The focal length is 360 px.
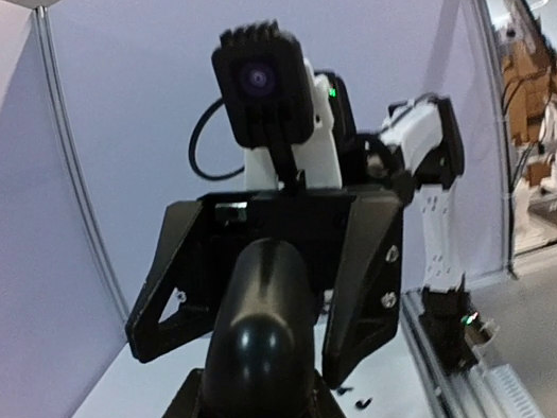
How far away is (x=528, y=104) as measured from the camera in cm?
282.1

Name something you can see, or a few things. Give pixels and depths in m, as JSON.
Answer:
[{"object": "glossy black charging case", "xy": [260, 341], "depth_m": 0.074}]

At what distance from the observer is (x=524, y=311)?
634 mm

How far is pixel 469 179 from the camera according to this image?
29.93 inches

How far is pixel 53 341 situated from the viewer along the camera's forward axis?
24.74 inches

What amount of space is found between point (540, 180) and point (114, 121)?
4.974 ft

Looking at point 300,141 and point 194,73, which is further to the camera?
point 194,73

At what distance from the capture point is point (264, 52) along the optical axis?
12.6cm

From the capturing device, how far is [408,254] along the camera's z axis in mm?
834

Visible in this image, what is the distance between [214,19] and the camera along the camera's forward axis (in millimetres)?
706

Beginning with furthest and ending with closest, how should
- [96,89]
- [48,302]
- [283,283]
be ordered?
[96,89]
[48,302]
[283,283]

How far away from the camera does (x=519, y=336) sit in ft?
1.876

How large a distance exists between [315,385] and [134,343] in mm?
64

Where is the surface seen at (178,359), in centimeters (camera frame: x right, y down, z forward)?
(-22.9, 35.4, 77.6)

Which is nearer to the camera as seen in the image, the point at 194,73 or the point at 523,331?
the point at 523,331

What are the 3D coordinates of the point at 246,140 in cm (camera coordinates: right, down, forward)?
(-1.3, -2.8, 14.7)

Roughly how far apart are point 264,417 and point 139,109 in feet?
2.681

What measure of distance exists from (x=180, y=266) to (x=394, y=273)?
0.293 feet
